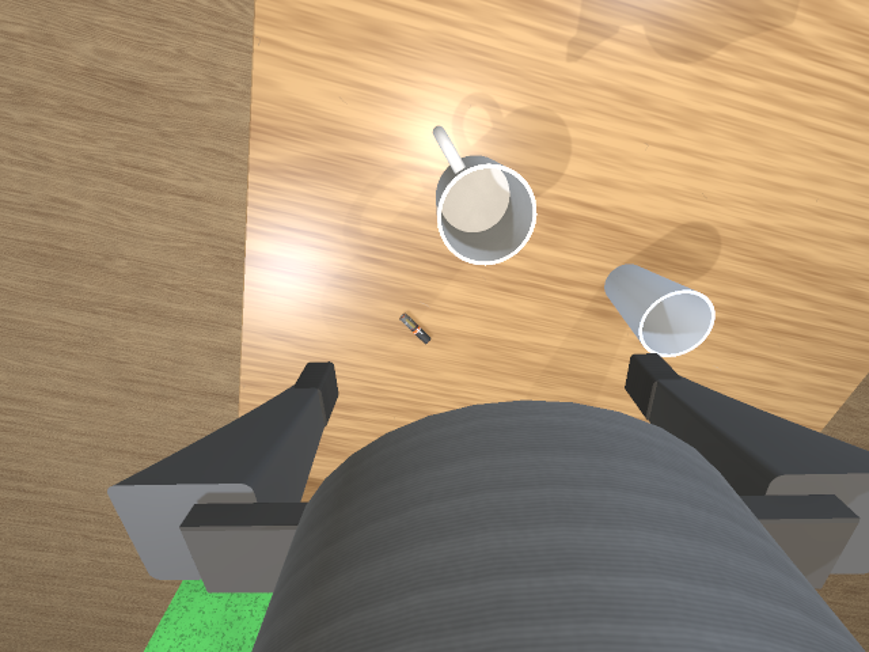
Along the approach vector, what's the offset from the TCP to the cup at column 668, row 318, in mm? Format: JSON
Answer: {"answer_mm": 271}
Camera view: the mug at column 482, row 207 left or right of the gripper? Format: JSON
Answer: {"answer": "right"}
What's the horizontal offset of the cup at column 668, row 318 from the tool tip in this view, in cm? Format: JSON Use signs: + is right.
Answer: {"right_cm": 21.8}
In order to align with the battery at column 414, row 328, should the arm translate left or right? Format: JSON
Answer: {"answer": "left"}
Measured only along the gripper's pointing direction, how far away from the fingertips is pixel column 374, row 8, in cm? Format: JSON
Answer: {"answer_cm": 32.4}
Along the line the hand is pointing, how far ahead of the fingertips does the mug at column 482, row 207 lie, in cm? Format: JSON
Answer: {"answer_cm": 32.4}
